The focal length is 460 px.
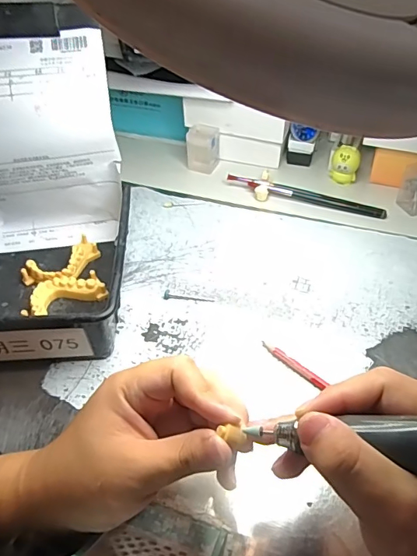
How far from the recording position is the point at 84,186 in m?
0.470

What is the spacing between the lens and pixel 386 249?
1.596 ft

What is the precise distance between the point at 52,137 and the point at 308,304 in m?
0.282

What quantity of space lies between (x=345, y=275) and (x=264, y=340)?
0.123m

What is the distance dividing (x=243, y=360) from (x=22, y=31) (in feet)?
1.124

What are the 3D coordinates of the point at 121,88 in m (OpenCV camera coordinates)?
(-0.119, -0.259, 0.644)

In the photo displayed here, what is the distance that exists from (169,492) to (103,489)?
92 millimetres

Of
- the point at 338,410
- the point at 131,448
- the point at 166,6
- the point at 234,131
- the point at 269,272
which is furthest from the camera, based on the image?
the point at 234,131

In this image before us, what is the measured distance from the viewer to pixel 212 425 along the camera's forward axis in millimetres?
239

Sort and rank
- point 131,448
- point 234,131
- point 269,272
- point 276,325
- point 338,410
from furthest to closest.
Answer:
point 234,131 > point 269,272 > point 276,325 > point 131,448 > point 338,410

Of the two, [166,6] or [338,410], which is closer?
[166,6]

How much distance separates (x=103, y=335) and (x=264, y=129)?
0.340m

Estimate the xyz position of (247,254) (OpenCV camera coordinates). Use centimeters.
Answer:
(4.1, -2.5, 48.4)

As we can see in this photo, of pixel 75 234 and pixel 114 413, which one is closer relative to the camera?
pixel 114 413

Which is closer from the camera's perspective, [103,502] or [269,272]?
[103,502]

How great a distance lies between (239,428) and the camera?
23.9 cm

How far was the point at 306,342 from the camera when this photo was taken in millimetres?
398

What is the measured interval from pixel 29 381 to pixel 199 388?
19.7 cm

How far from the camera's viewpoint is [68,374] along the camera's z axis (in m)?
0.384

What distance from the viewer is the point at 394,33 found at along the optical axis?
0.195 meters

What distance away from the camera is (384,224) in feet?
1.719

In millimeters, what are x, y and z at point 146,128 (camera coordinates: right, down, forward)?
(-89, -216, 678)

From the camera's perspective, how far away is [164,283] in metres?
0.458
